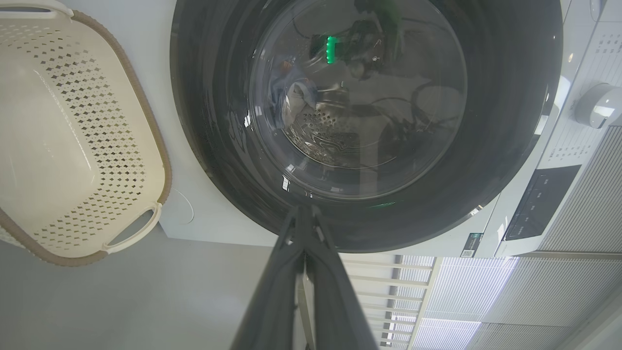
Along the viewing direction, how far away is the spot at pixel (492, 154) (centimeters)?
28.4 cm
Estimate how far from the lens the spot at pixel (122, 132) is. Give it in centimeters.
38.6 cm
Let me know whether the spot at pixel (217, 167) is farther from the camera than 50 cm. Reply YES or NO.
NO
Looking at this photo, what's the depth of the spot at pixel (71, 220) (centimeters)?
34.9 cm
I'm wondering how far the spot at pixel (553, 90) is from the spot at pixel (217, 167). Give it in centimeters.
41.8 cm
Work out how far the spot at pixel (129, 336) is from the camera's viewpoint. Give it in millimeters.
453 mm
